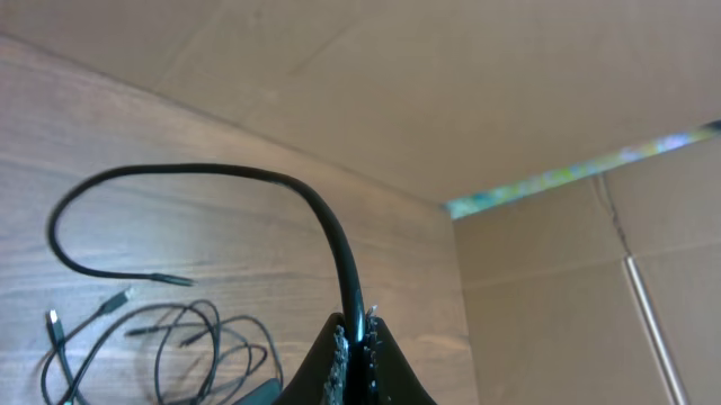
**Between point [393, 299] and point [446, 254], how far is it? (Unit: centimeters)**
29.6 centimeters

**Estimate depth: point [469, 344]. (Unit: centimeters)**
102.1 centimeters

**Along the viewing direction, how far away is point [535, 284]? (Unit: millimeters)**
945 millimeters

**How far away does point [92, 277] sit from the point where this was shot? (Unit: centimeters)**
44.9 centimeters

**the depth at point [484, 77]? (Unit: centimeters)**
58.9 centimeters

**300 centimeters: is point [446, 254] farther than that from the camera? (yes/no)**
No

